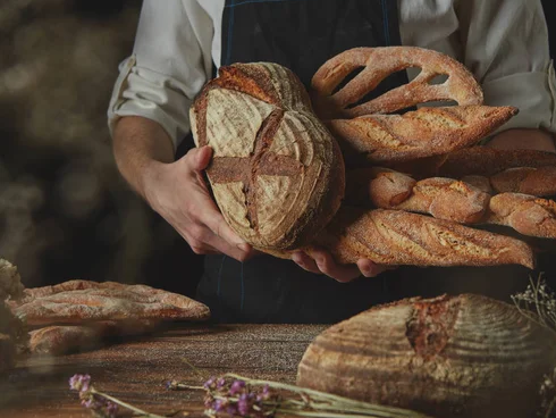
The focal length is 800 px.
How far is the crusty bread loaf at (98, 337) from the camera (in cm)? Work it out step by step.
Opposite edges: (28, 339), (157, 327)
Actual size ~ 21.1 cm
Size in the image = sqrt((157 - 28)**2 + (339 - 327)**2) = 130 px
Depth = focal length * actual size / size in the image = 800 * 21.1 / 130 = 129.8 cm
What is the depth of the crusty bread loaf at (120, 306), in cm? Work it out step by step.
Opposite edges: (8, 307), (197, 301)
Actual size ~ 34.0 cm
Size in the image = sqrt((197 - 8)**2 + (307 - 301)**2) = 189 px
Depth = focal length * actual size / size in the image = 800 * 34.0 / 189 = 143.9 cm
